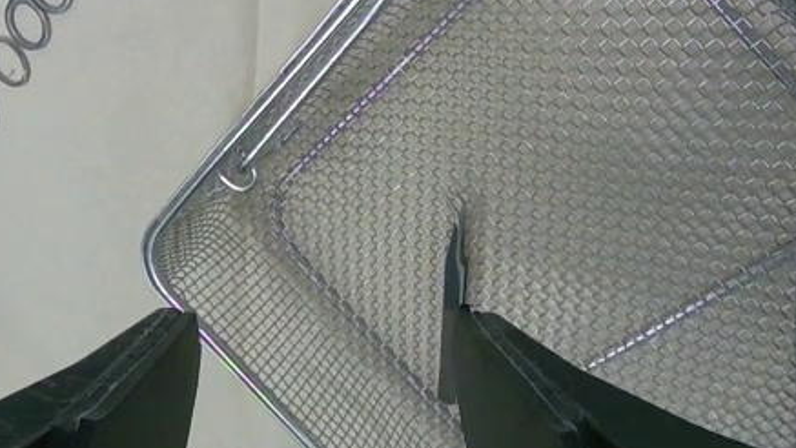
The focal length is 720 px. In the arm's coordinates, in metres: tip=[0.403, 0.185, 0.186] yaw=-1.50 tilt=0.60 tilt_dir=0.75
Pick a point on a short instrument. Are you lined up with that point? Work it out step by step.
Short instrument: at (452, 301)
Going straight down, the gripper lands at: (486, 113)
Error right in the image ~ -0.006 m
Error up in the image ~ -0.089 m
Image right, in the arm's axes = (cos(yaw), sin(yaw)) = (cos(-1.50), sin(-1.50)) = (0.071, -0.997)
Image up, in the arm's axes = (-sin(yaw), cos(yaw)) = (0.997, 0.071)
Move = error right * image right + error up * image up = -0.006 * (0.071, -0.997) + (-0.089) * (0.997, 0.071) = (-0.089, 0.000) m
Target = tip + move = (0.403, 0.185) + (-0.089, 0.000) = (0.314, 0.185) m
Distance to move = sqrt((-0.089)**2 + 0.000**2) = 0.089 m
Lined up (within 0.02 m)? 0.089 >= 0.02, so no
